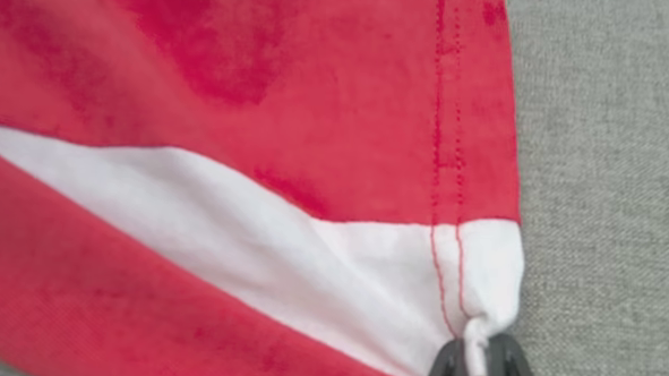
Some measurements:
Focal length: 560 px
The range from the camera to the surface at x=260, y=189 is 0.123 metres.
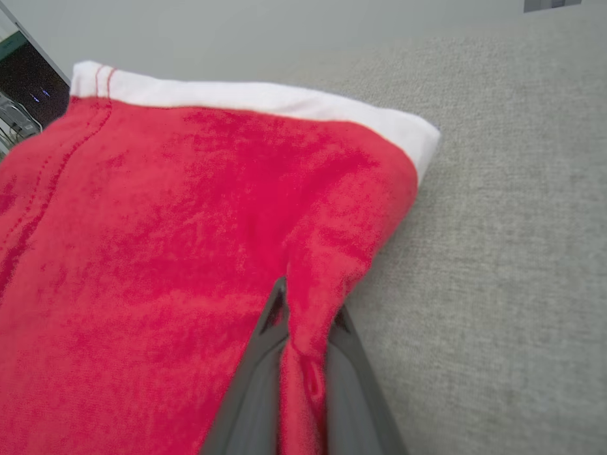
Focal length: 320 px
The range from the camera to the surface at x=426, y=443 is 0.072 metres.
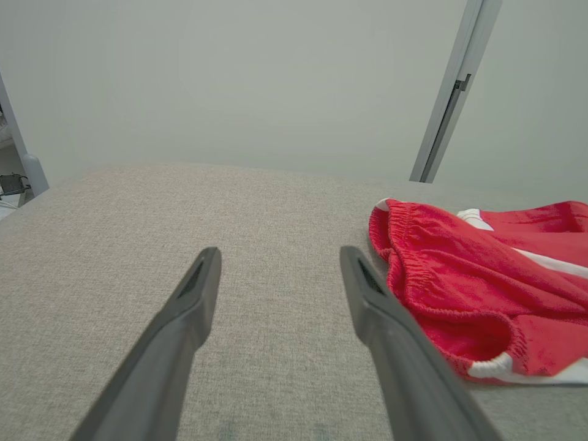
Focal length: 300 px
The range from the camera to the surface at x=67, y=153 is 0.739 metres.
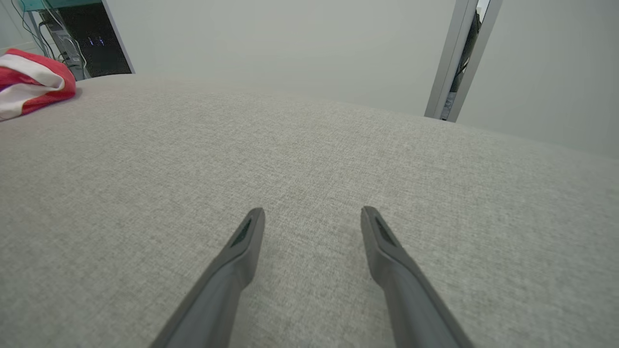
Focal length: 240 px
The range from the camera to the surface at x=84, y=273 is 0.101 metres.
